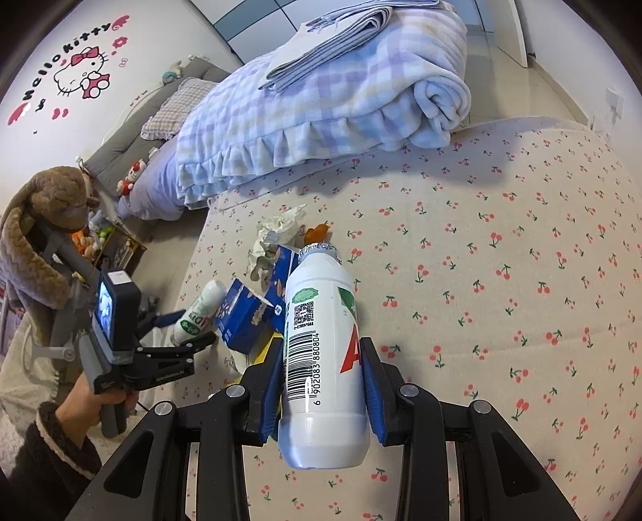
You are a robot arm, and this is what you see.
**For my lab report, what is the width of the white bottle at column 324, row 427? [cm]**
That'd be about 3.2 cm.

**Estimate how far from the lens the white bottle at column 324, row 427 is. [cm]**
7.8 cm.

